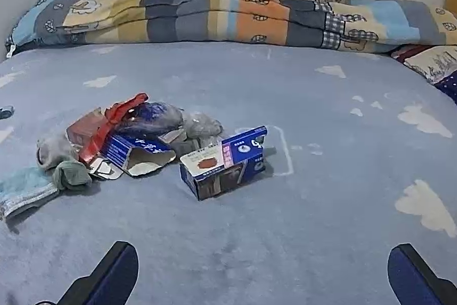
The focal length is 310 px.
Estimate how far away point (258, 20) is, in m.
0.946
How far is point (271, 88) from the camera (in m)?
0.649
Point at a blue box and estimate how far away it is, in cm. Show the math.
Pixel: (216, 168)
Edges: (219, 143), (237, 185)
Size in the image = sqrt((237 - 219)^2 + (185 - 143)^2) = 46 px
Real size ≈ 5.3 cm
Distance from the camera = focal length * real size / size in the image = 310 * 5.3 / 46 = 35.7 cm
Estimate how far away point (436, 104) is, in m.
0.676
